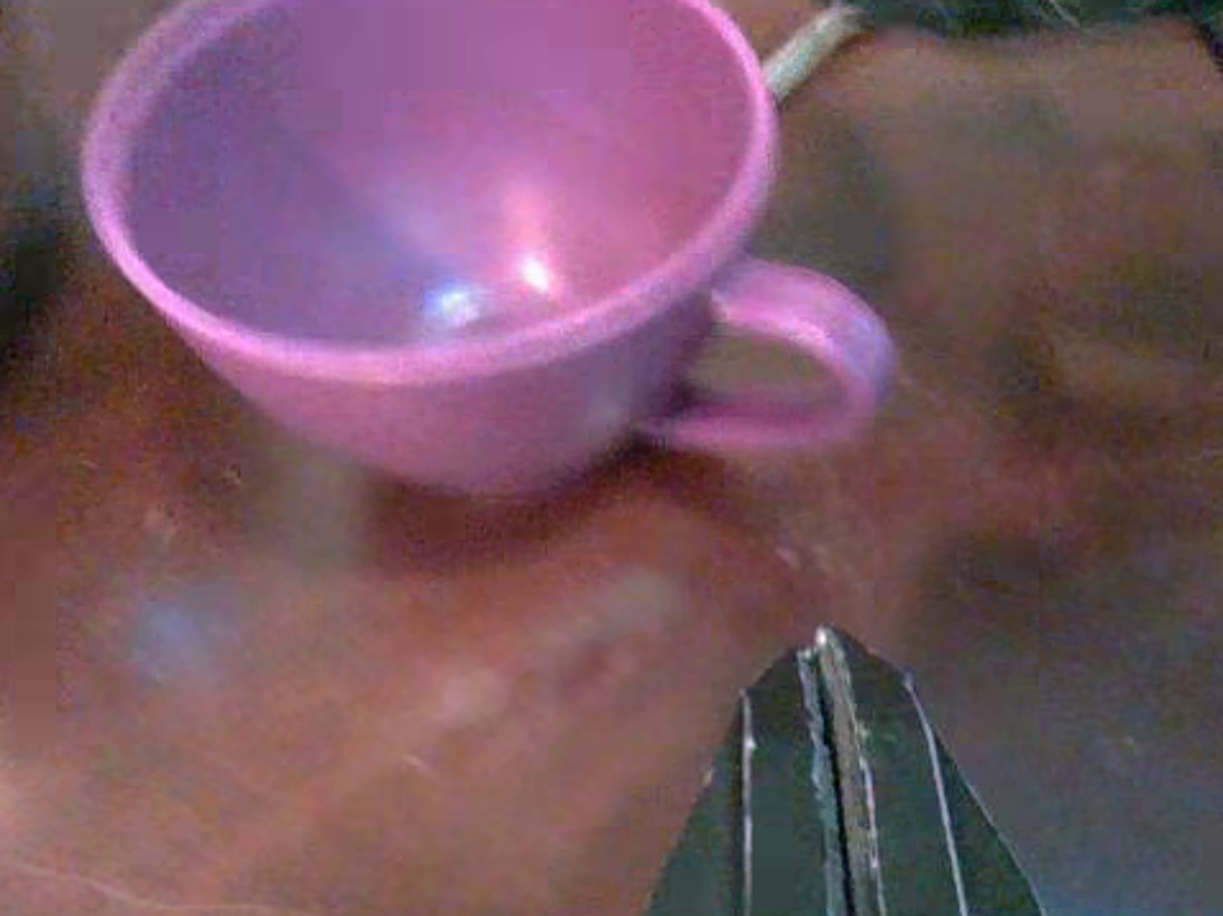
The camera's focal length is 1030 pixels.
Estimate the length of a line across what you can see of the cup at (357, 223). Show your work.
Physical size ≈ 9.6 cm
Endpoints: (111, 262), (776, 158)
Size in the image = √((776 - 111)² + (262 - 158)²) = 673 px
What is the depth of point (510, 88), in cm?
19.9
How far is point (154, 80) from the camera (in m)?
0.16
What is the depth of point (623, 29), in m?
0.18
